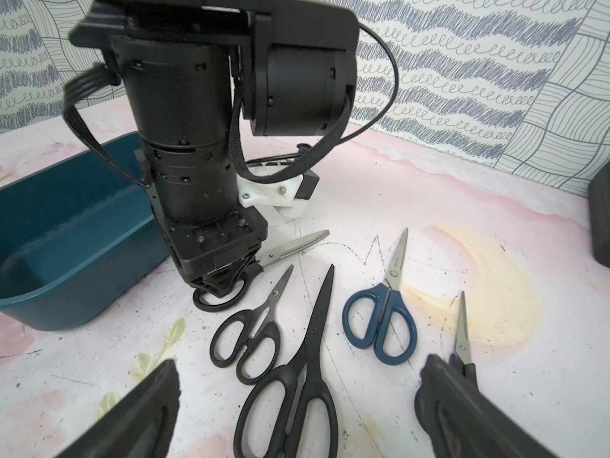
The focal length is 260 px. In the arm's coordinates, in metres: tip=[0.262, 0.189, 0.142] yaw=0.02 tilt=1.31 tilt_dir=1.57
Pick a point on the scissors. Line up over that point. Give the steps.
Scissors: at (386, 293)
Where the gripper would land: (289, 447)
Error right in the image ≈ 0.094 m
Error up in the image ≈ 0.114 m
Image right, in the arm's axes = (cos(yaw), sin(yaw)) = (cos(0.02), sin(0.02)) = (1.000, 0.020)
Image up, in the arm's axes = (-sin(yaw), cos(yaw)) = (-0.020, 1.000)
Move = error right × image right + error up × image up = 0.094 × (1.000, 0.020) + 0.114 × (-0.020, 1.000) = (0.092, 0.116) m
New position = tip + move = (0.262, 0.189) + (0.092, 0.116) = (0.354, 0.305) m
Length of the move = √(0.092² + 0.116²) = 0.148 m
Lined up already (within 0.02 m)? 0.148 ≥ 0.02, so no
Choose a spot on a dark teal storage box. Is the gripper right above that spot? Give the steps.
Dark teal storage box: at (43, 250)
Where the gripper would land: (289, 447)
Error right in the image ≈ -0.286 m
Error up in the image ≈ 0.161 m
Image right, in the arm's axes = (cos(yaw), sin(yaw)) = (cos(0.02), sin(0.02)) = (1.000, 0.020)
Image up, in the arm's axes = (-sin(yaw), cos(yaw)) = (-0.020, 1.000)
Move = error right × image right + error up × image up = -0.286 × (1.000, 0.020) + 0.161 × (-0.020, 1.000) = (-0.289, 0.155) m
New position = tip + move = (0.262, 0.189) + (-0.289, 0.155) = (-0.027, 0.344) m
Length of the move = √((-0.289)² + 0.155²) = 0.328 m
Lined up (within 0.02 m)? 0.328 ≥ 0.02, so no
